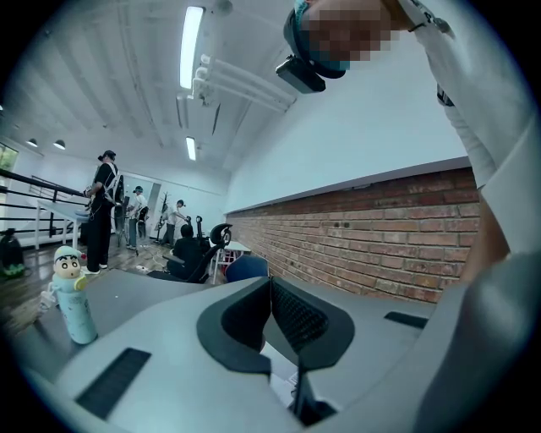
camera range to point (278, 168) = 5.0 ft
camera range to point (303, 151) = 3.8 ft
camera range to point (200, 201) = 15.5 ft
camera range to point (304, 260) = 3.4 ft
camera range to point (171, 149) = 13.2 ft
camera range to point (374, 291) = 1.7 ft
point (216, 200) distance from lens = 16.4 ft
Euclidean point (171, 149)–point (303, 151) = 18.4 ft
